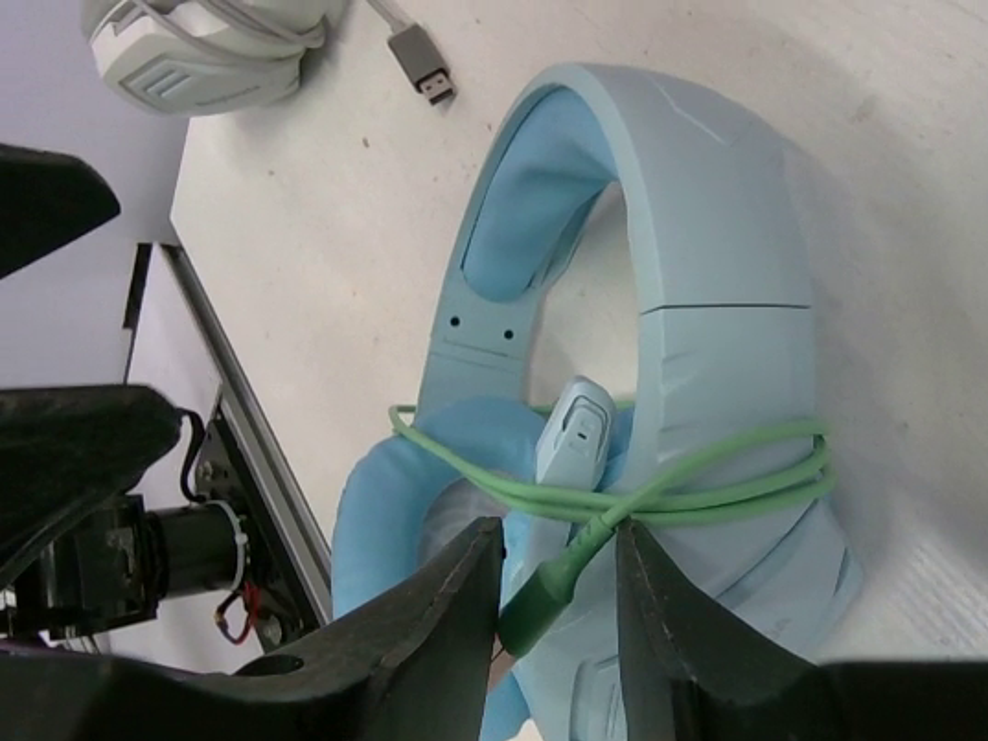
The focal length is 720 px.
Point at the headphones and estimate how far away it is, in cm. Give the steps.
Location: (177, 56)
Edge pixels: (96, 57), (300, 57)
Apparent size = 300 - 96 = 204 px
Real size: about 10.2 cm
Depth = focal length * real size / apparent size = 720 * 10.2 / 204 = 36.0 cm
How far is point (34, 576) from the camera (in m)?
0.405
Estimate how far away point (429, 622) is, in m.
0.087
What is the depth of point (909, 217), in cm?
19.5
